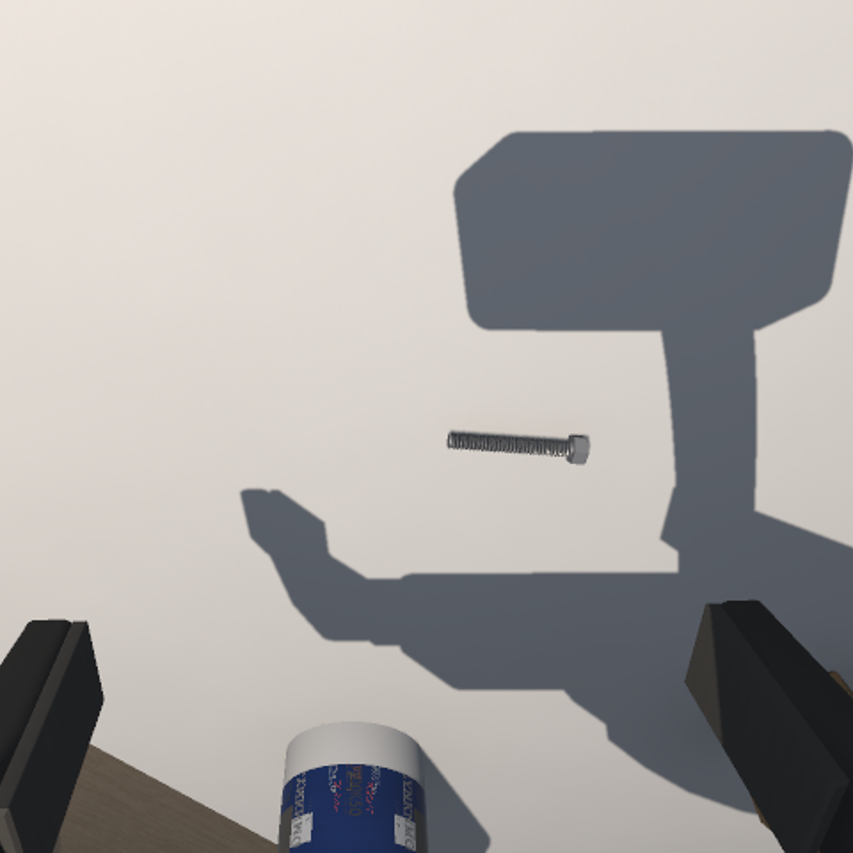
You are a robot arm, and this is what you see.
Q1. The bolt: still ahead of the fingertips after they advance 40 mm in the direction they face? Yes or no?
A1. Yes

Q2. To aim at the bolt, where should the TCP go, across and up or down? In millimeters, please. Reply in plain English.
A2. Correction is 35 mm right and 2 mm up.

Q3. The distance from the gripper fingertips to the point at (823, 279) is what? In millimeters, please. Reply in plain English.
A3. 111 mm from the fingertips.

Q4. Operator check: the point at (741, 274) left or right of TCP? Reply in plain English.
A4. Looks like right.

